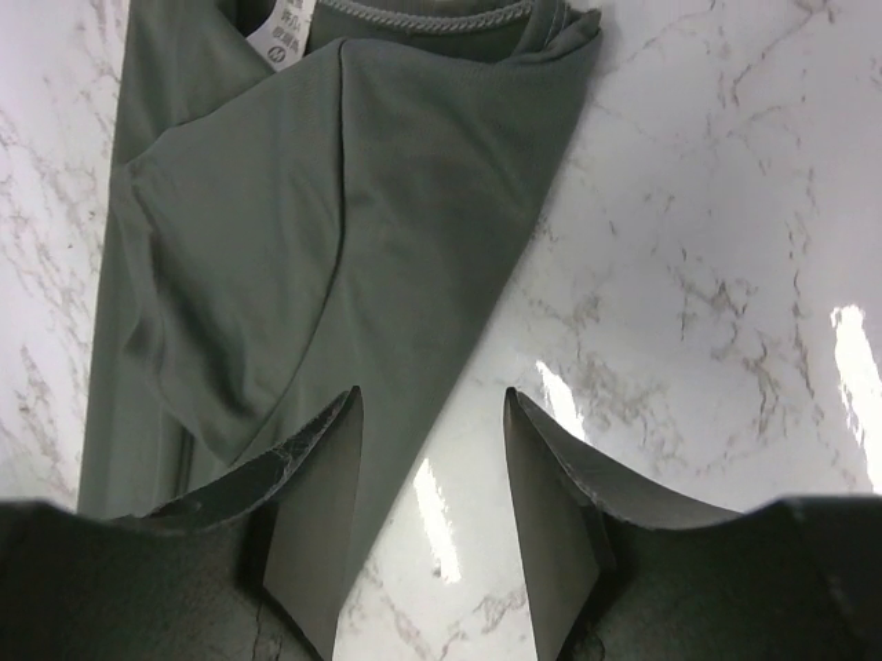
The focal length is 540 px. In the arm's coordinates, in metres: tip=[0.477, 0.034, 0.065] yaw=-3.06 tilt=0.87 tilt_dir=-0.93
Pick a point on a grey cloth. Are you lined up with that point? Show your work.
Grey cloth: at (323, 219)
Spot straight below the gripper: (504, 372)
Gap right in the image ≈ -0.068 m
Gap up in the image ≈ 0.053 m
Image right, in the arm's axes = (cos(yaw), sin(yaw)) = (cos(-3.06), sin(-3.06)) = (-0.997, -0.082)
Image up, in the arm's axes = (-sin(yaw), cos(yaw)) = (0.082, -0.997)
Move = gap right × image right + gap up × image up = -0.068 × (-0.997, -0.082) + 0.053 × (0.082, -0.997) = (0.072, -0.047) m
Goal = tip + move = (0.477, 0.034) + (0.072, -0.047) = (0.549, -0.013) m
Length of the move = √(0.072² + (-0.047)²) = 0.086 m
Lined up (within 0.02 m)? 0.086 ≥ 0.02, so no
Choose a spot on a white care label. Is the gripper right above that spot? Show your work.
White care label: at (280, 40)
Spot straight below the gripper: (504, 372)
Gap right in the image ≈ -0.096 m
Gap up in the image ≈ 0.124 m
Image right, in the arm's axes = (cos(yaw), sin(yaw)) = (cos(-3.06), sin(-3.06)) = (-0.997, -0.082)
Image up, in the arm's axes = (-sin(yaw), cos(yaw)) = (0.082, -0.997)
Move = gap right × image right + gap up × image up = -0.096 × (-0.997, -0.082) + 0.124 × (0.082, -0.997) = (0.106, -0.116) m
Goal = tip + move = (0.477, 0.034) + (0.106, -0.116) = (0.583, -0.082) m
Length of the move = √(0.106² + (-0.116)²) = 0.157 m
Lined up (within 0.02 m)? 0.157 ≥ 0.02, so no
